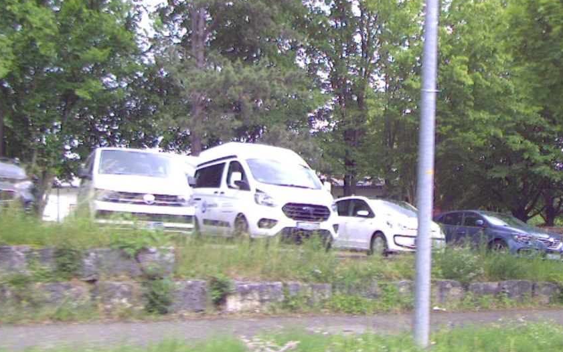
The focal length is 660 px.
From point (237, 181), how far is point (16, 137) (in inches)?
629

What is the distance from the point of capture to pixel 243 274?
430 inches

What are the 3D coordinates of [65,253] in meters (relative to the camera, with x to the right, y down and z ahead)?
(-3.12, 1.09, 9.55)

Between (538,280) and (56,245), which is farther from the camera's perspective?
(538,280)

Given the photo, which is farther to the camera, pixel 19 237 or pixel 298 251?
pixel 298 251

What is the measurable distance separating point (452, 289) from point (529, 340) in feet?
15.9

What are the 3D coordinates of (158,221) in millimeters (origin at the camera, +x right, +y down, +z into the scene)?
(-2137, 783, 11551)

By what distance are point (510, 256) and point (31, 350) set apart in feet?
34.9

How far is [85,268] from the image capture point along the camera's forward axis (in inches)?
383

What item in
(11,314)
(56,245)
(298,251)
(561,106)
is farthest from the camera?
(561,106)

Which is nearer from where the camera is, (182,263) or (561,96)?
(182,263)

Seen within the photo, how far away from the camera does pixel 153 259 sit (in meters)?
9.96

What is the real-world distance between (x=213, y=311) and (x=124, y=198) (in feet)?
9.14

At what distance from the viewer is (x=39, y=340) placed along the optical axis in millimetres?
6549

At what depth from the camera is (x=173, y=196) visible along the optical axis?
1175 centimetres

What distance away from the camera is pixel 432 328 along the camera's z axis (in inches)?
342

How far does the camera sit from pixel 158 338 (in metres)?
6.93

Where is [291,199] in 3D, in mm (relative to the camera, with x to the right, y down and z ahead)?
(204, 454, 12757)

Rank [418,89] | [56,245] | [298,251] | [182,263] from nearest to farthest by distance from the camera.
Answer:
[418,89], [56,245], [182,263], [298,251]

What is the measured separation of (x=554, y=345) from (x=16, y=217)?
25.7 feet

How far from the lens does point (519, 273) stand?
1405cm

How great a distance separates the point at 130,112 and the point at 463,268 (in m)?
22.0

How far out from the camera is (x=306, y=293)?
426 inches
